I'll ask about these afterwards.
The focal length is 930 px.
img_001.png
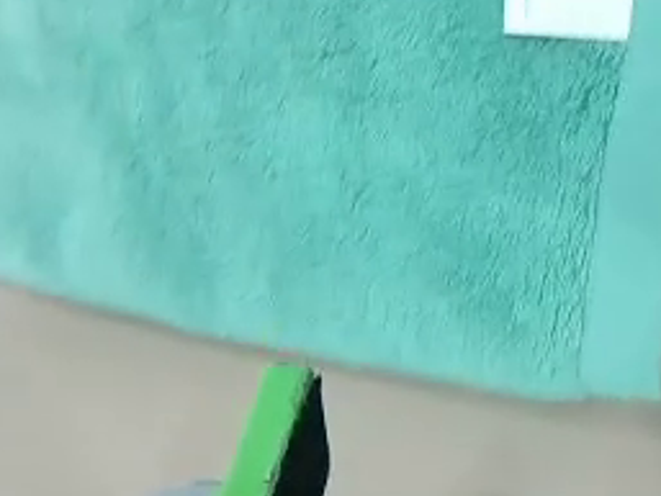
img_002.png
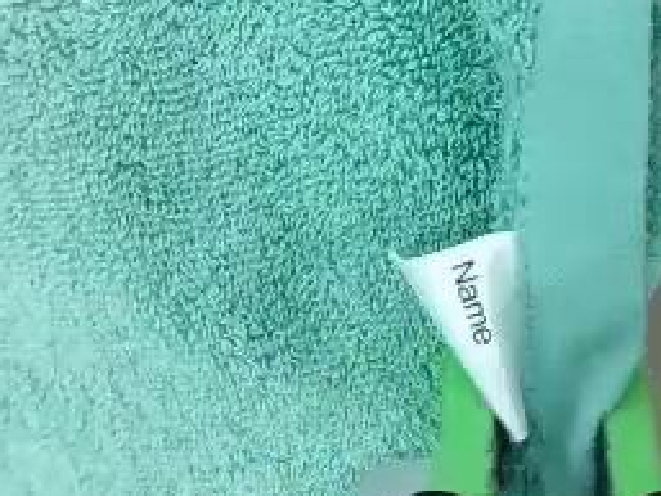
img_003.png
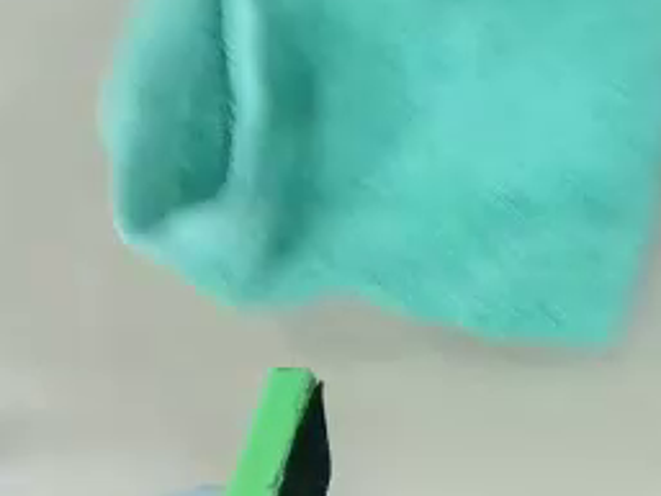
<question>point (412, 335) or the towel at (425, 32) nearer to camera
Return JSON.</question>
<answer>{"answer": "towel at (425, 32)"}</answer>
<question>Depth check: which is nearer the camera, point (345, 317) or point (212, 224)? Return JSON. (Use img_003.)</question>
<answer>{"answer": "point (212, 224)"}</answer>
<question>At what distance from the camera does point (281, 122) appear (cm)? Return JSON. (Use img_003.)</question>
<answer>{"answer_cm": 27.1}</answer>
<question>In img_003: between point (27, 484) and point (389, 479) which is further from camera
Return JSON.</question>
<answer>{"answer": "point (27, 484)"}</answer>
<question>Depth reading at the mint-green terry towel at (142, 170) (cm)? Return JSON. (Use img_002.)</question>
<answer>{"answer_cm": 14.9}</answer>
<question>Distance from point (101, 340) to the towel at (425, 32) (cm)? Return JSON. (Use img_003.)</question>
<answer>{"answer_cm": 18.2}</answer>
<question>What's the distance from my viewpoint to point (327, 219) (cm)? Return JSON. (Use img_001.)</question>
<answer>{"answer_cm": 24.8}</answer>
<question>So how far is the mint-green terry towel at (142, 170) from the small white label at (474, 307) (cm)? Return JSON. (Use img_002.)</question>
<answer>{"answer_cm": 6.0}</answer>
